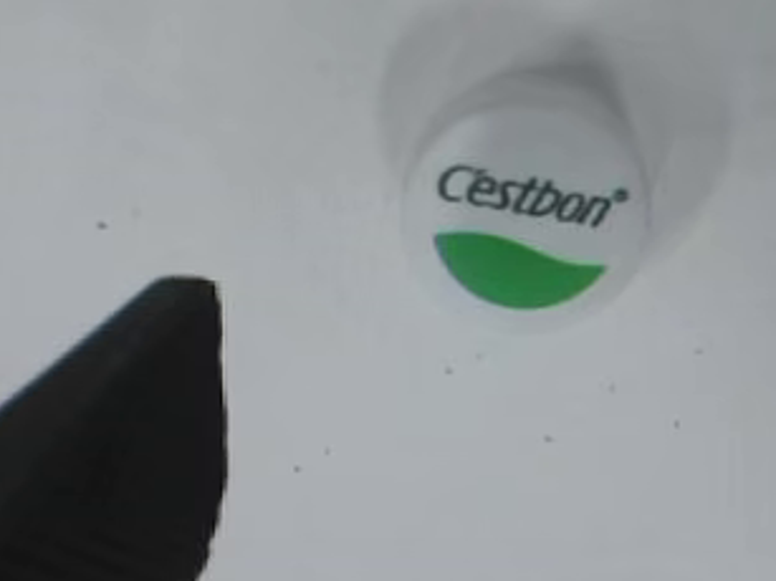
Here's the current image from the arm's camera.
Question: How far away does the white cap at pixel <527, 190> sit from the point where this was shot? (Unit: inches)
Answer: 5.8 in

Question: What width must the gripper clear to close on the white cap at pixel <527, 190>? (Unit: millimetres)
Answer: 30 mm

